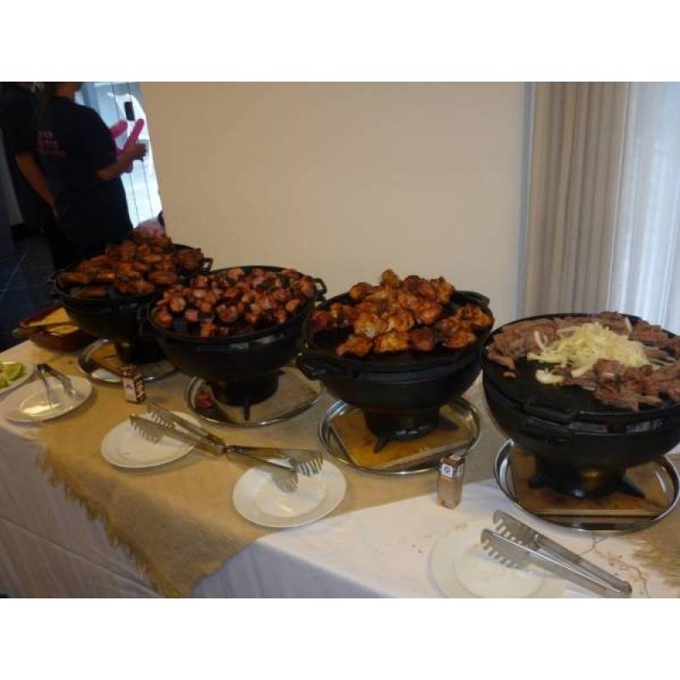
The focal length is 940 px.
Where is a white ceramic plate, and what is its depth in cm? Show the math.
Location: (483, 569)
Edges: (432, 551), (559, 595)
Apparent size = √((559 − 432)² + (595 − 551)²) = 134 px
Real size ≈ 21.6 cm
Distance = focal length × real size ÷ apparent size = 940 × 21.6 ÷ 134 = 151.5 cm
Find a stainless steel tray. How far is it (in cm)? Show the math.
Location: (414, 468)
Edges: (322, 443), (478, 434)
Apparent size = √((478 − 322)² + (443 − 434)²) = 156 px
Real size ≈ 31.3 cm
Distance = focal length × real size ÷ apparent size = 940 × 31.3 ÷ 156 = 188.6 cm
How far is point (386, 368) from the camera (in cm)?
165.0
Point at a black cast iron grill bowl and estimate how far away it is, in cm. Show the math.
Location: (393, 369)
Edges: (304, 372), (479, 367)
Apparent size = √((479 − 304)² + (372 − 367)²) = 175 px
Real size ≈ 31.5 cm
Distance = focal length × real size ÷ apparent size = 940 × 31.5 ÷ 175 = 169.2 cm
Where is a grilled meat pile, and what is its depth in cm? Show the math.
Location: (401, 317)
Edges: (313, 317), (491, 317)
Apparent size = 491 − 313 = 178 px
Real size ≈ 34.3 cm
Distance = focal length × real size ÷ apparent size = 940 × 34.3 ÷ 178 = 181.1 cm
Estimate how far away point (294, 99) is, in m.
2.463
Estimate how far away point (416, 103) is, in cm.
230.6
